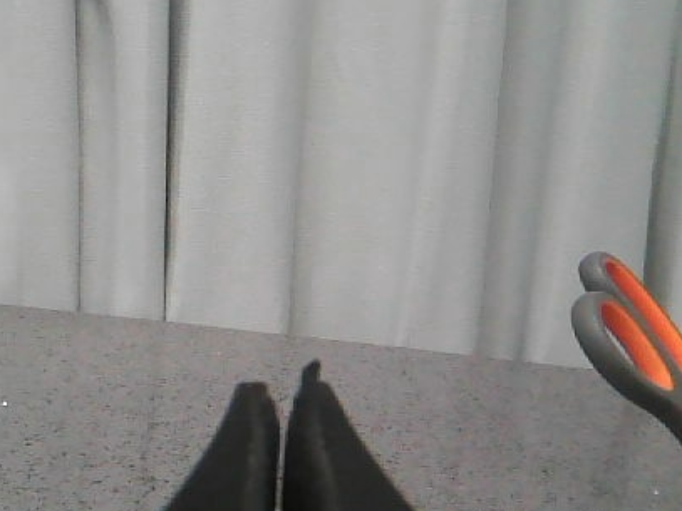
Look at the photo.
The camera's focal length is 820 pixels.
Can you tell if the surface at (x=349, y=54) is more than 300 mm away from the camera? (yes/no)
Yes
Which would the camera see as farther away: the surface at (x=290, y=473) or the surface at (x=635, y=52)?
The surface at (x=635, y=52)
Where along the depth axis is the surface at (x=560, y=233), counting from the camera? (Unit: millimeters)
682 mm
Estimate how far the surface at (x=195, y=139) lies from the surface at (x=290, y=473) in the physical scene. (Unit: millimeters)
567 mm
